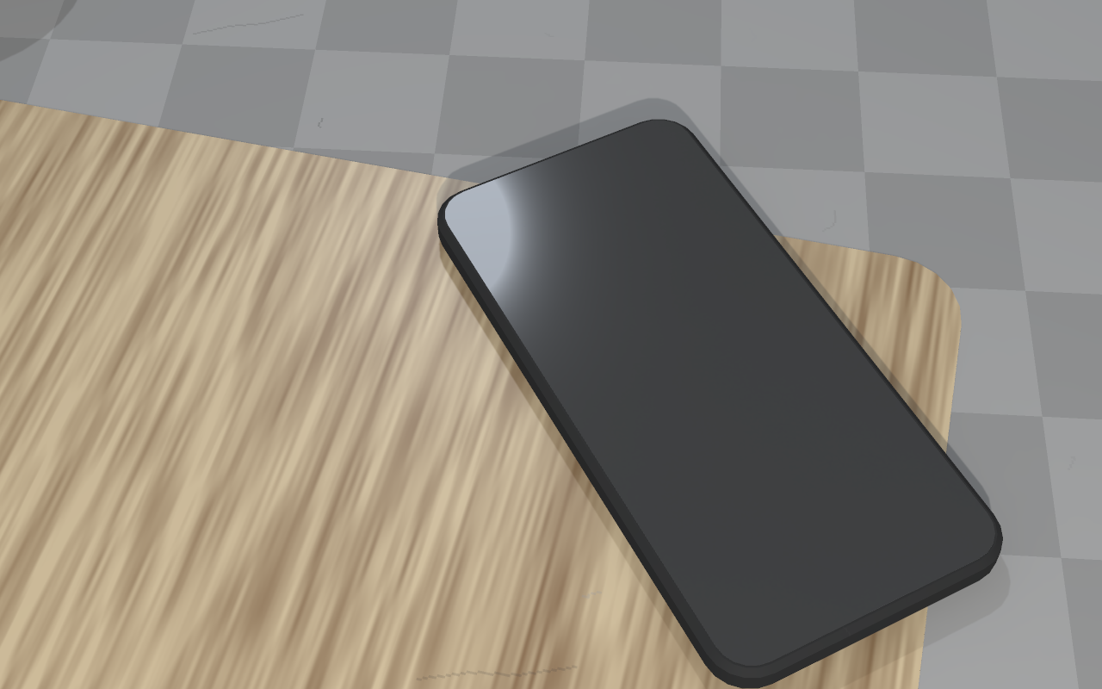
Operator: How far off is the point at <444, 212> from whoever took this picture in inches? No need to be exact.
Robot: 16 inches
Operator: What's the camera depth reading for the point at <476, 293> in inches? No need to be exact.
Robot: 16 inches
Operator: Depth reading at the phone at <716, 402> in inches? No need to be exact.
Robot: 15 inches
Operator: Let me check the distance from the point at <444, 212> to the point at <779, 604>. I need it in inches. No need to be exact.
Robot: 5 inches
